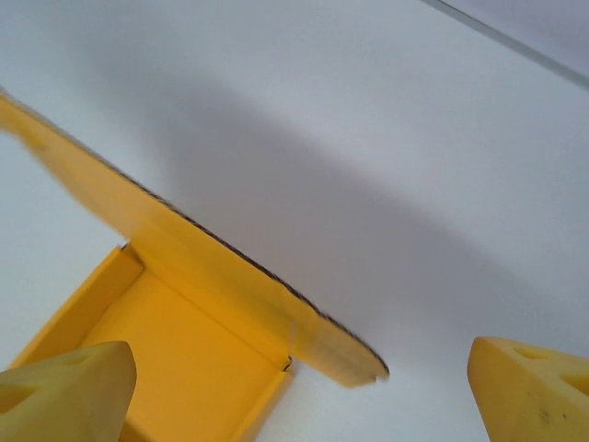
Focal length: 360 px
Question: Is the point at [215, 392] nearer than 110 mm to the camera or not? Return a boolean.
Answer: false

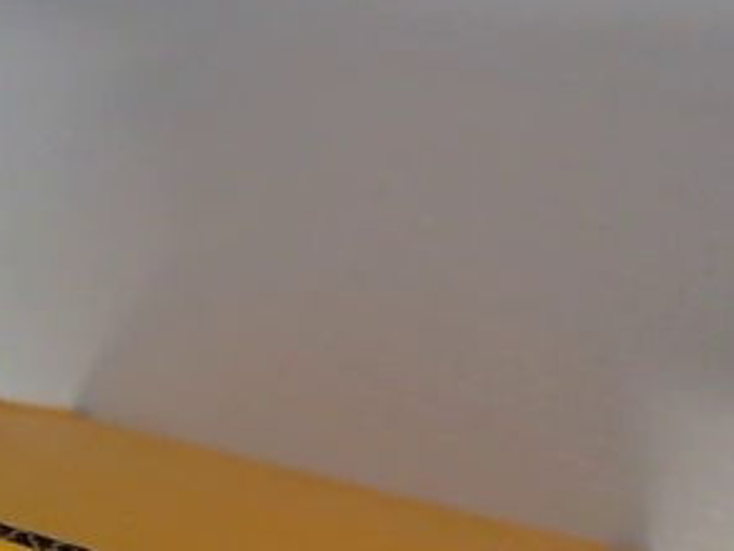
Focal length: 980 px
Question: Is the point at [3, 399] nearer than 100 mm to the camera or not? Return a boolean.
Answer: false

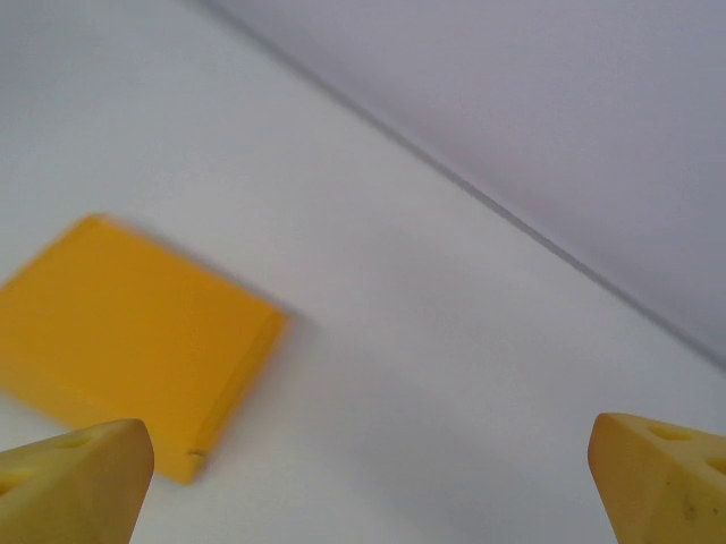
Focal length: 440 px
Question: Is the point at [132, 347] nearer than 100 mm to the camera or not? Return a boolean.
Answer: false

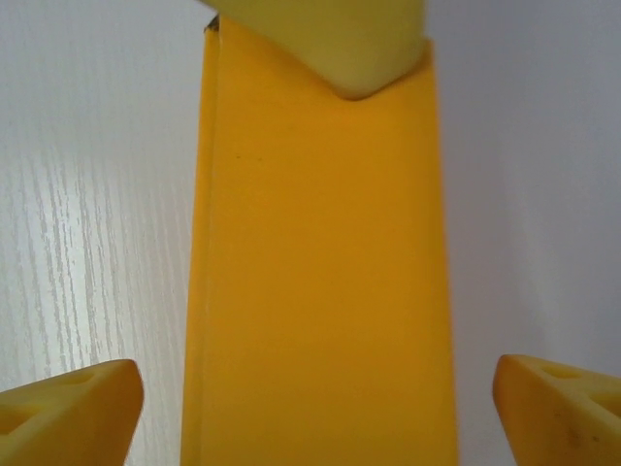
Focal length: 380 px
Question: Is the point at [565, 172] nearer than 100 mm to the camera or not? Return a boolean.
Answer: false

